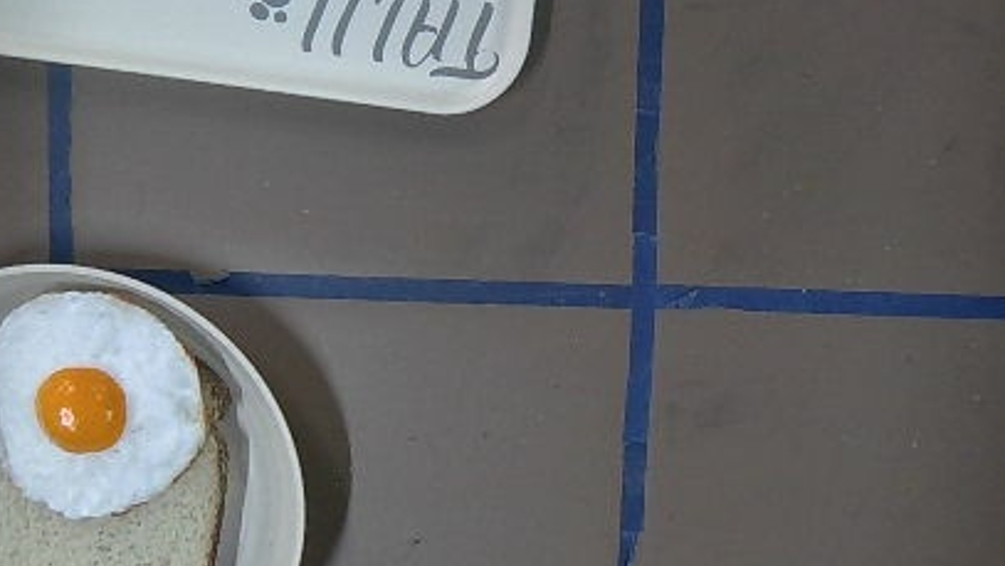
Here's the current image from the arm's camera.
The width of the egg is 8.8 cm.
